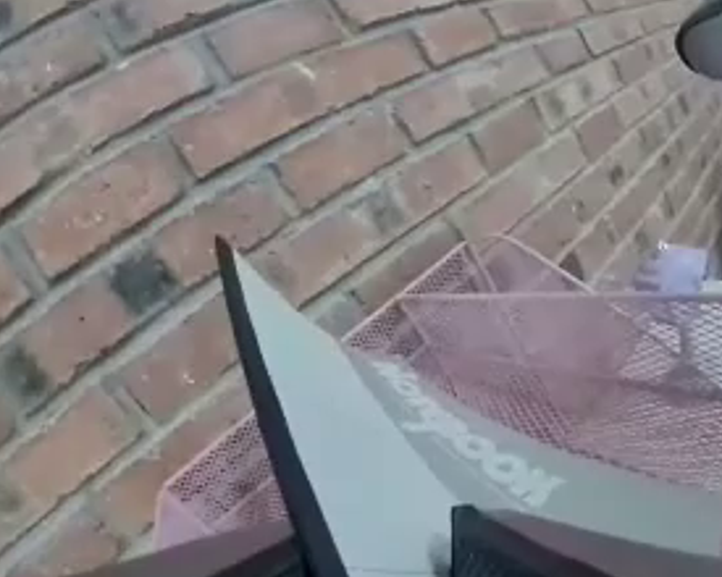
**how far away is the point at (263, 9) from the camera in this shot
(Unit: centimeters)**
approx. 29.0 cm

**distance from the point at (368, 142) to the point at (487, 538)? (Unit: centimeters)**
approx. 30.8 cm

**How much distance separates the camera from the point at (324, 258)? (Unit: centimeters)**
approx. 30.8 cm

